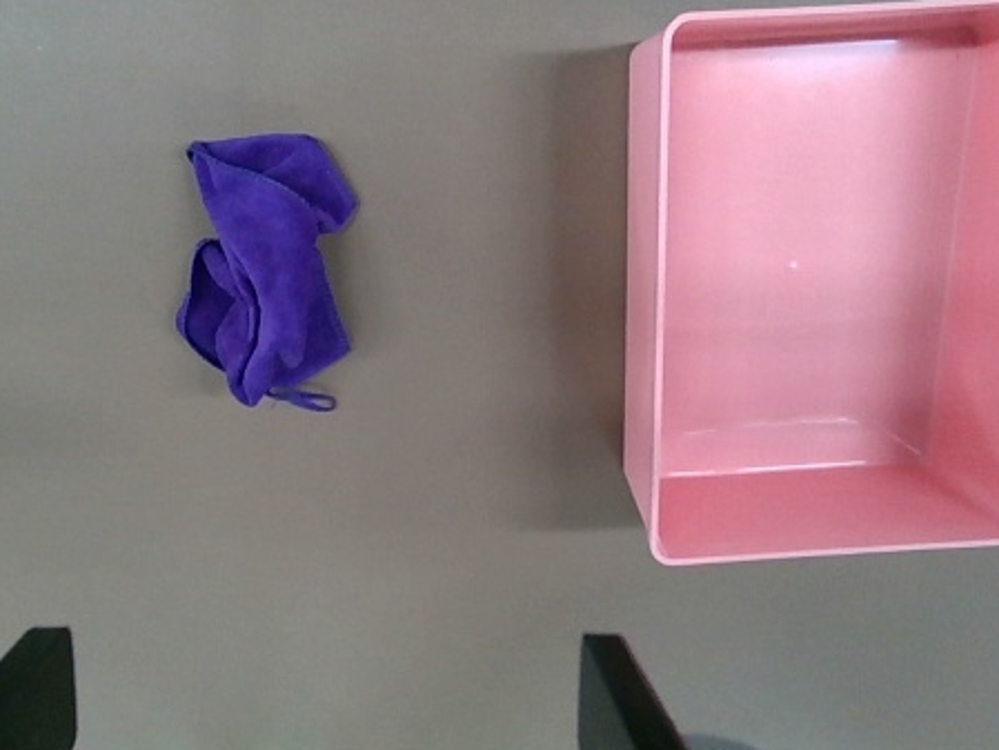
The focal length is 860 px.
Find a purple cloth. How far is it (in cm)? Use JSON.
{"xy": [256, 312], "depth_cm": 52.7}
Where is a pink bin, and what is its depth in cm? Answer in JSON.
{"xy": [864, 179], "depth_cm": 56.4}
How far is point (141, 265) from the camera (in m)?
0.577
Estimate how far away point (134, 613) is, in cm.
65.1
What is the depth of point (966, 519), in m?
0.548
